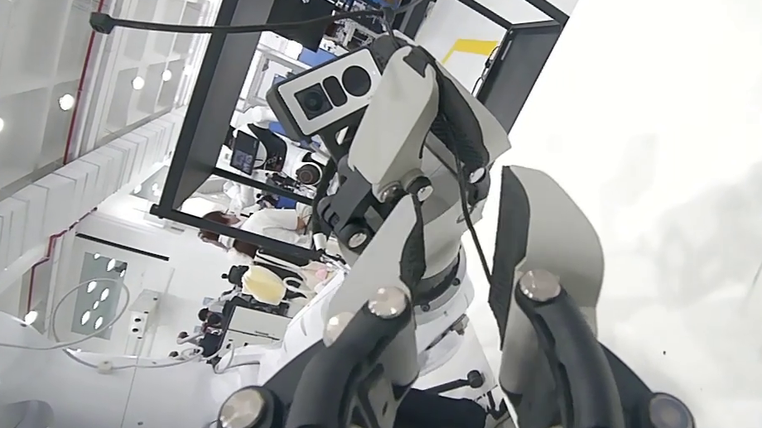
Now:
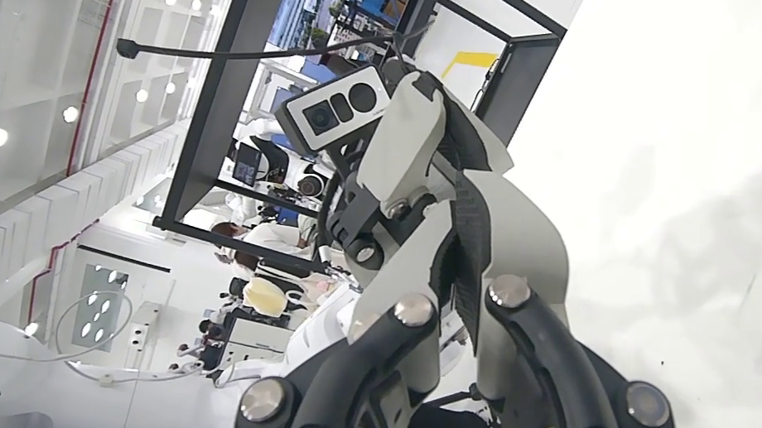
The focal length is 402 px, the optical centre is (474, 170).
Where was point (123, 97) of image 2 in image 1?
[119, 84]
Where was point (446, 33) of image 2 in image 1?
[445, 19]
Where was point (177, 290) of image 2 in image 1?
[176, 278]
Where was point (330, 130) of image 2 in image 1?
[323, 114]
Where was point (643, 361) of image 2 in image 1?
[647, 353]
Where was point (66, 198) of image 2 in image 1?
[63, 186]
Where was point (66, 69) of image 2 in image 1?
[61, 56]
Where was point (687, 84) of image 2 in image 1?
[693, 71]
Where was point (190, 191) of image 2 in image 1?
[187, 179]
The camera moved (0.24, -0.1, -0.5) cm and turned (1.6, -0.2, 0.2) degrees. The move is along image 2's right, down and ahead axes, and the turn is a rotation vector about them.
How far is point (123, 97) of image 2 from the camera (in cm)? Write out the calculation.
Match in image 1: (119, 84)
Lens distortion: too large to triangulate
Estimated depth ≈ 432.3 cm
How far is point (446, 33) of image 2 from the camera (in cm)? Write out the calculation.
Match in image 1: (445, 19)
Lens distortion: small
Corrected for the turn = (445, 19) rotated by (-1.6, 0.2, -0.2) degrees = (446, 32)
Parallax in y = 32 - 33 = -1 px, too small to triangulate
Estimated depth ≈ 372.2 cm
